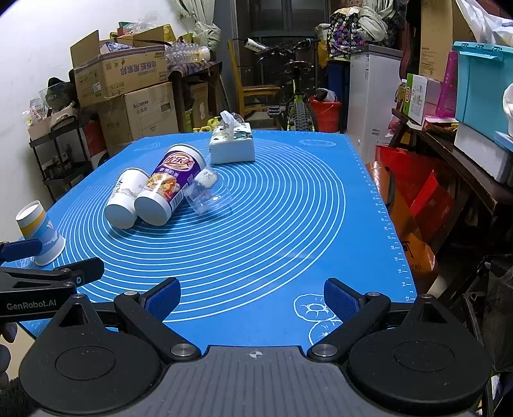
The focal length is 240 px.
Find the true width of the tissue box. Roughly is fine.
about 0.08 metres
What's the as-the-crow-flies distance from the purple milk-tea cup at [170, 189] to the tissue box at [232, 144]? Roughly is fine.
about 0.19 metres
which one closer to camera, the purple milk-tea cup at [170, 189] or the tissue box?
the purple milk-tea cup
